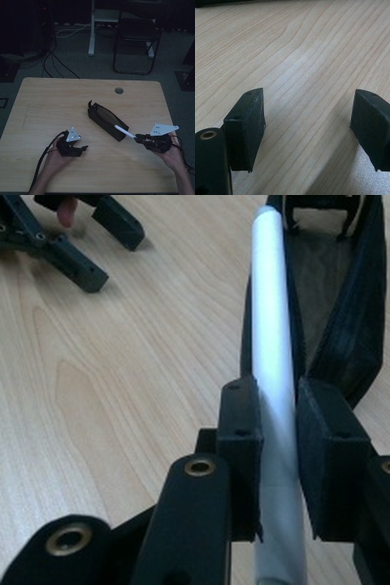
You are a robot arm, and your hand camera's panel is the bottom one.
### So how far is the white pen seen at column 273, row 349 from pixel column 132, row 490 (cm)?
Approx. 12.0 centimeters.

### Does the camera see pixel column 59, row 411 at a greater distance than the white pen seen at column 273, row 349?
Yes.

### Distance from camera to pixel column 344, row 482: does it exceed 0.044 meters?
Yes.

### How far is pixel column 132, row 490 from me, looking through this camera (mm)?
Approx. 196 millimeters.

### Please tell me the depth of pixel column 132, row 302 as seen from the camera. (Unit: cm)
Approx. 28.0 centimeters.

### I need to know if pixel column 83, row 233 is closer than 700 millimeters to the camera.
Yes.

